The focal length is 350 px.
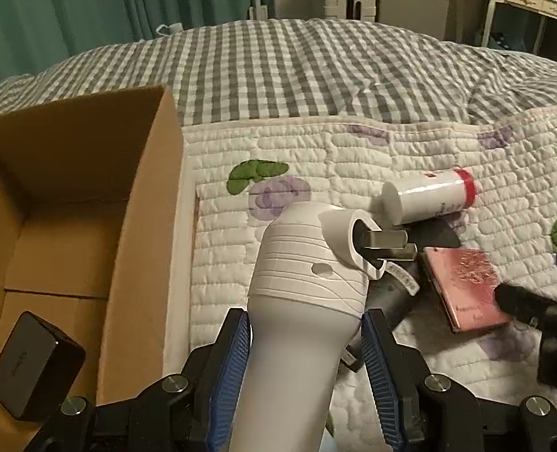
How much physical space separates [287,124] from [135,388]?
25.3 centimetres

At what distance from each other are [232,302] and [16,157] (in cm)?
21.6

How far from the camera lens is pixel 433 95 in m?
0.331

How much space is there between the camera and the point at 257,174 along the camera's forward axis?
28.3cm

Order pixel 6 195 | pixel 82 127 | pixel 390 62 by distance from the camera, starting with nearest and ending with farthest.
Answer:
pixel 82 127
pixel 6 195
pixel 390 62

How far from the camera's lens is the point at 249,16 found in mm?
1907

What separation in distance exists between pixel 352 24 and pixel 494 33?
75.23 inches

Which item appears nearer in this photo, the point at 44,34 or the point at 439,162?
the point at 439,162

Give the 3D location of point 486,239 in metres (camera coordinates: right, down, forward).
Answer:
(0.176, 0.011, 0.257)

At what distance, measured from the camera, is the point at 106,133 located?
0.697ft

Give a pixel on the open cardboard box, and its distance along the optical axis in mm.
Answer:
(52, 194), 265 mm

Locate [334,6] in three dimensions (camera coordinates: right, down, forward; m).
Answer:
(0.257, -1.096, 1.465)

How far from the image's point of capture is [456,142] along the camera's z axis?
29.4cm

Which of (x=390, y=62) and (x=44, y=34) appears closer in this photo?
(x=390, y=62)

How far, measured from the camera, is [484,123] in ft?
1.033

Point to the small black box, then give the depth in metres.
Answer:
(35, 367), 0.163 metres

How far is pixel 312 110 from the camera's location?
31.9 centimetres

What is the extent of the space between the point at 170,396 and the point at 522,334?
24.7 centimetres

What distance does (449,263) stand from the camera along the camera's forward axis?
0.218m
